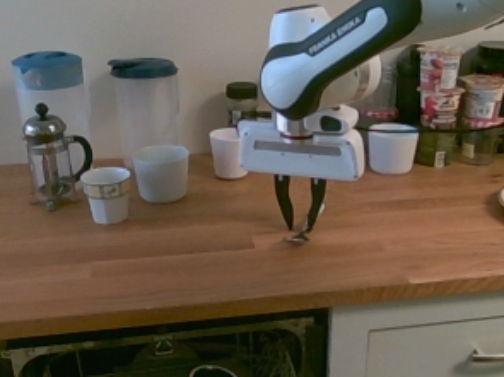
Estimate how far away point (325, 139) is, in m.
1.013
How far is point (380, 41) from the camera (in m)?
0.763
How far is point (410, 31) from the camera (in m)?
0.750
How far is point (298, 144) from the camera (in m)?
1.047
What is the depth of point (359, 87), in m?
0.915
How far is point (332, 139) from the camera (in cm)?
100.9
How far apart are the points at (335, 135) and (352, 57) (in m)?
0.225
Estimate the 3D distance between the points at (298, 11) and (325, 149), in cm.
20.7
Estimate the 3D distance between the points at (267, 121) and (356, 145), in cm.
14.8
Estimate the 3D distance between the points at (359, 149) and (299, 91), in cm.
20.5
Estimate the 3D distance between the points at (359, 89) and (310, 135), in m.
0.137
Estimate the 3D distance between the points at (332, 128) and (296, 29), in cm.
14.9
